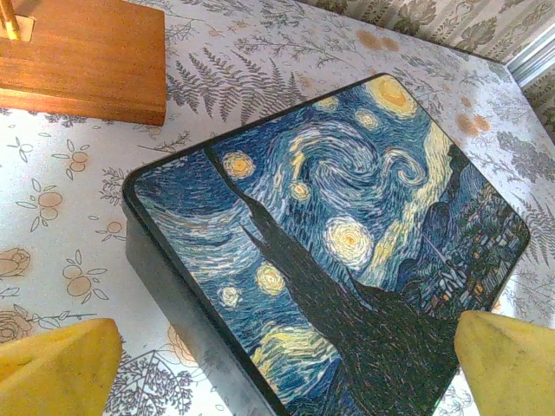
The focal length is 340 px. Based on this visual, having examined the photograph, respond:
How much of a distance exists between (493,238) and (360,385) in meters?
0.156

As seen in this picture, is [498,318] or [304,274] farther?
[304,274]

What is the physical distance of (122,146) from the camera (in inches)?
9.97

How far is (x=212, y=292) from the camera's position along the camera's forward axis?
0.480ft

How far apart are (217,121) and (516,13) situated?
564 mm

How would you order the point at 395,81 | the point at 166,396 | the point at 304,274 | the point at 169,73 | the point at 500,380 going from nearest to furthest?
the point at 500,380, the point at 304,274, the point at 166,396, the point at 395,81, the point at 169,73

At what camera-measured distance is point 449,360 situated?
179mm

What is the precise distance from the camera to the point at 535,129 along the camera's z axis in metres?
0.556

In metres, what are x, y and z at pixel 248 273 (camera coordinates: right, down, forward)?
(-0.015, 0.030, 0.157)

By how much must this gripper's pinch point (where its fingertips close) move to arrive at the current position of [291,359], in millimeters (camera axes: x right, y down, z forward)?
(3, 32, 53)

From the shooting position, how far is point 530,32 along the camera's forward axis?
1.944ft

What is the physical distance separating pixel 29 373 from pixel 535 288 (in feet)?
1.496

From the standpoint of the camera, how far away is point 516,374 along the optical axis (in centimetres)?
7.1

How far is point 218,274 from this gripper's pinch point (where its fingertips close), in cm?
6.5

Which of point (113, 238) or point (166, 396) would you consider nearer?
point (166, 396)

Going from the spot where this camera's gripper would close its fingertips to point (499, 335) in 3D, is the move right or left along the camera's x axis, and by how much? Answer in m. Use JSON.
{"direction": "right", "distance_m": 0.048}

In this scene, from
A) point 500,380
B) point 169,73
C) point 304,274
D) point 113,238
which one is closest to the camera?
point 500,380

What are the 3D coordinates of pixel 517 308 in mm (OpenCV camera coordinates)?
(244, 104, 345)

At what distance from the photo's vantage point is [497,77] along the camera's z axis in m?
0.590

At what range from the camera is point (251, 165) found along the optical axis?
0.604ft

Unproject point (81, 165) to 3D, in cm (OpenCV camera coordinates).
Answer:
(-13.9, -3.0, 23.5)

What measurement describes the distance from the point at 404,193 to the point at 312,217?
7.6 cm

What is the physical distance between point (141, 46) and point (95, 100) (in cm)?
7.0

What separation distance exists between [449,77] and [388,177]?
39.3 cm

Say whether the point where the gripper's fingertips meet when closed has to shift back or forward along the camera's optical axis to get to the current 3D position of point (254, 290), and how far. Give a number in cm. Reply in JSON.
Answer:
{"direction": "forward", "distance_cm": 6.1}

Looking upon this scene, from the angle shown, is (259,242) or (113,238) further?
(113,238)

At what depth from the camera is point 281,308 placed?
0.156m
